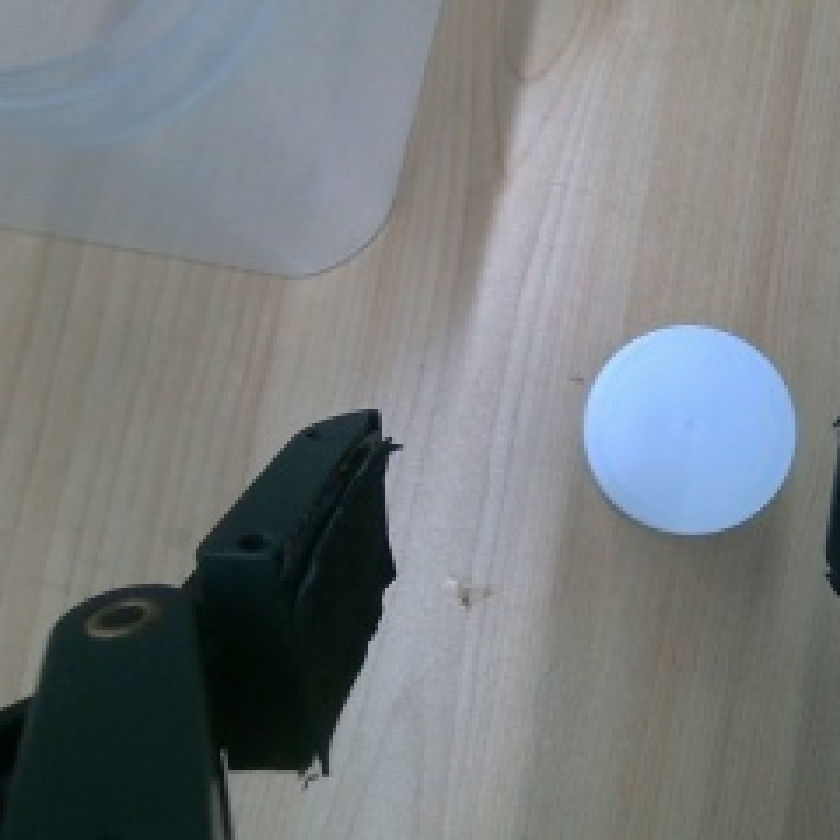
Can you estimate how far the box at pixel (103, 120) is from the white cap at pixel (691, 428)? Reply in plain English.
Around 0.112 meters.
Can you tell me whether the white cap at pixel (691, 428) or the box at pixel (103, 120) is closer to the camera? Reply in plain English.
The box is closest.
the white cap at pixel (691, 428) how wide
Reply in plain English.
I'd estimate 0.040 meters.
